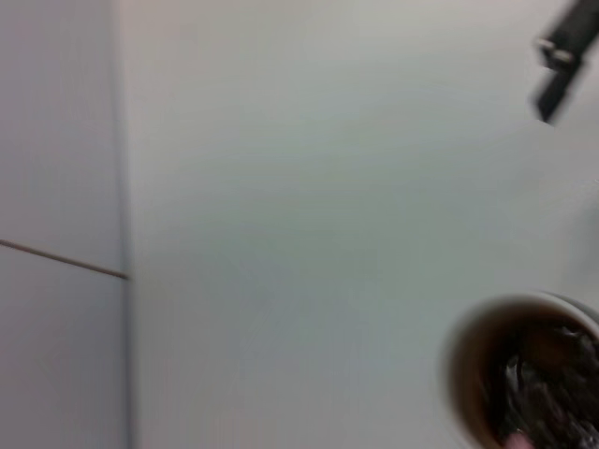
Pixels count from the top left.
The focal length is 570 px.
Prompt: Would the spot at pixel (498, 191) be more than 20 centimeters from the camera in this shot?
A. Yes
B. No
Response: A

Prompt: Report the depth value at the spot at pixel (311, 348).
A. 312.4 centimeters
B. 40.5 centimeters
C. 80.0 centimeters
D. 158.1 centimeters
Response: B

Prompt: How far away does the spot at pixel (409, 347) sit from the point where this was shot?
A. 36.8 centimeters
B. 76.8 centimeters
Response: A

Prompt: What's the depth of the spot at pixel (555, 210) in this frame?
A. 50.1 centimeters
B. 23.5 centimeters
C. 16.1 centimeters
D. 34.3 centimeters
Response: D

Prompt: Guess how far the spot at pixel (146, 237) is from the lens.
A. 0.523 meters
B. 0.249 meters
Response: A

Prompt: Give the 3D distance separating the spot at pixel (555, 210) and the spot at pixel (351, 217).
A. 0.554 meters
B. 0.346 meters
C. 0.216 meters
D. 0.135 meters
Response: D

